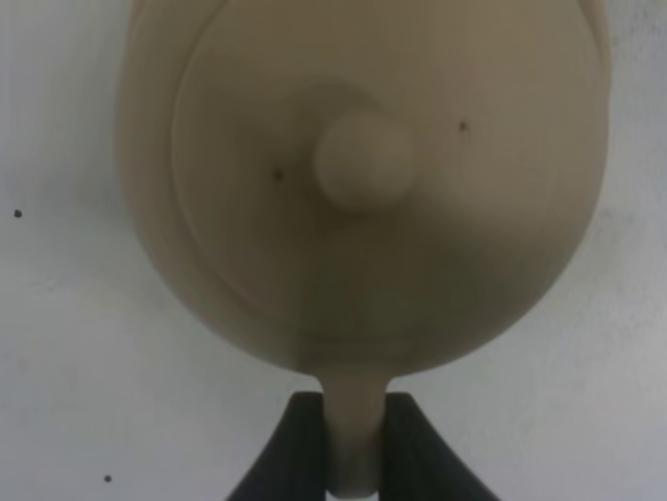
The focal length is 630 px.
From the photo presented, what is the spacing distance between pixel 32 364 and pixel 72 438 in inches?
1.13

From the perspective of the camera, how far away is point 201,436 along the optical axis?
0.668 ft

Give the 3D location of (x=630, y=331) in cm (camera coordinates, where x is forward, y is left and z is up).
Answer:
(17.1, -8.0, -2.2)

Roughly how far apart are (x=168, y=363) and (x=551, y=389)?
11.4 centimetres

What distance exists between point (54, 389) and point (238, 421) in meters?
0.061

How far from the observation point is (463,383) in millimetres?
184

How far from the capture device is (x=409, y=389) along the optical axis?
0.615 ft

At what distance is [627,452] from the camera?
0.183 meters

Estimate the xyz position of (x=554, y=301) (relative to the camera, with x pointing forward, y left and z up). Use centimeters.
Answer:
(17.3, -6.0, -1.4)

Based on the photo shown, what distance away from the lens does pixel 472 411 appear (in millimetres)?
186

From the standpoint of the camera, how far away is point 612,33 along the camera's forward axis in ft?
0.485

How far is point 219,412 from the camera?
20.0 cm

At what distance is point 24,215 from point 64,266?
1.8 cm

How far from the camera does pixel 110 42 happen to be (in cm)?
16.6

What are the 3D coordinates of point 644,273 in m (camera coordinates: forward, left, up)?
(0.165, -0.081, -0.007)

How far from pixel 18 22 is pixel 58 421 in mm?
124

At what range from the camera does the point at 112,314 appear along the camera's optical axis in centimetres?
19.4

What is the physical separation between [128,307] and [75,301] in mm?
17
